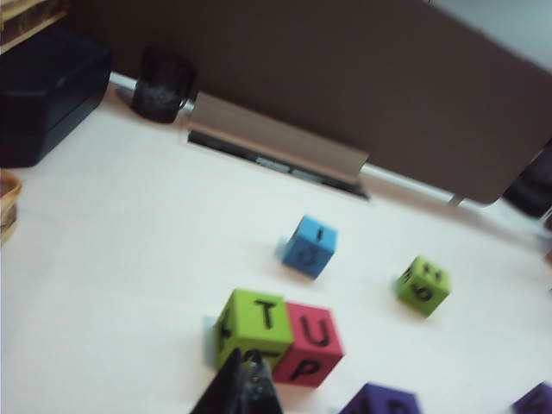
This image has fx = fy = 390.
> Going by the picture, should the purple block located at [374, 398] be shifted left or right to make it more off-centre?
right
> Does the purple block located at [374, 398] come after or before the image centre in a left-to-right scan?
after
